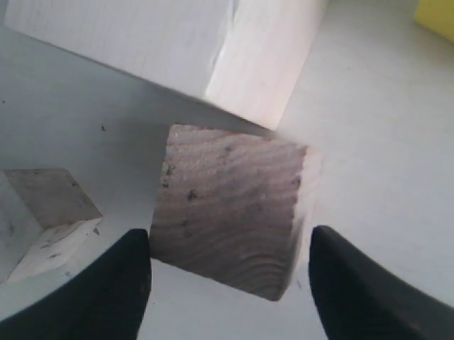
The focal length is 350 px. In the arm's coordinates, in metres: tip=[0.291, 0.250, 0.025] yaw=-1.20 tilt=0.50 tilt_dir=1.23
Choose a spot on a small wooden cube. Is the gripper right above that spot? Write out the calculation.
Small wooden cube: at (46, 216)
Going straight down, the gripper lands at: (230, 254)
Error right in the picture ≈ -0.095 m
Error up in the picture ≈ 0.001 m
Picture right, in the arm's axes = (cos(yaw), sin(yaw)) = (cos(-1.20), sin(-1.20)) = (0.362, -0.932)
Picture up, in the arm's axes = (-sin(yaw), cos(yaw)) = (0.932, 0.362)
Move = error right × picture right + error up × picture up = -0.095 × (0.362, -0.932) + 0.001 × (0.932, 0.362) = (-0.033, 0.089) m
New position = tip + move = (0.291, 0.250) + (-0.033, 0.089) = (0.258, 0.339) m
Distance to move = √((-0.033)² + 0.089²) = 0.095 m
Lined up (within 0.02 m)? 0.095 ≥ 0.02, so no
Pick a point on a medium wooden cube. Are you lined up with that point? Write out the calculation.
Medium wooden cube: at (230, 213)
Going straight down, the gripper lands at: (230, 254)
Error right in the picture ≈ 0.003 m
Error up in the picture ≈ 0.016 m
Picture right, in the arm's axes = (cos(yaw), sin(yaw)) = (cos(-1.20), sin(-1.20)) = (0.362, -0.932)
Picture up, in the arm's axes = (-sin(yaw), cos(yaw)) = (0.932, 0.362)
Move = error right × picture right + error up × picture up = 0.003 × (0.362, -0.932) + 0.016 × (0.932, 0.362) = (0.016, 0.003) m
New position = tip + move = (0.291, 0.250) + (0.016, 0.003) = (0.307, 0.253) m
Distance to move = √(0.016² + 0.003²) = 0.016 m
Lined up (within 0.02 m)? 0.016 < 0.02, so yes
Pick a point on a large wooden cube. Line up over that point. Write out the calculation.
Large wooden cube: at (178, 49)
Going straight down, the gripper lands at: (230, 254)
Error right in the picture ≈ -0.003 m
Error up in the picture ≈ 0.061 m
Picture right, in the arm's axes = (cos(yaw), sin(yaw)) = (cos(-1.20), sin(-1.20)) = (0.362, -0.932)
Picture up, in the arm's axes = (-sin(yaw), cos(yaw)) = (0.932, 0.362)
Move = error right × picture right + error up × picture up = -0.003 × (0.362, -0.932) + 0.061 × (0.932, 0.362) = (0.056, 0.025) m
New position = tip + move = (0.291, 0.250) + (0.056, 0.025) = (0.347, 0.275) m
Distance to move = √(0.056² + 0.025²) = 0.061 m
Lined up before the move (within 0.02 m)? 0.061 ≥ 0.02, so no
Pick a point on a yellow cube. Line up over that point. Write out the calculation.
Yellow cube: at (436, 17)
Going straight down, the gripper lands at: (230, 254)
Error right in the picture ≈ 0.064 m
Error up in the picture ≈ 0.085 m
Picture right, in the arm's axes = (cos(yaw), sin(yaw)) = (cos(-1.20), sin(-1.20)) = (0.362, -0.932)
Picture up, in the arm's axes = (-sin(yaw), cos(yaw)) = (0.932, 0.362)
Move = error right × picture right + error up × picture up = 0.064 × (0.362, -0.932) + 0.085 × (0.932, 0.362) = (0.102, -0.029) m
New position = tip + move = (0.291, 0.250) + (0.102, -0.029) = (0.393, 0.221) m
Distance to move = √(0.102² + (-0.029)²) = 0.106 m
Lined up before the move (within 0.02 m)? 0.106 ≥ 0.02, so no
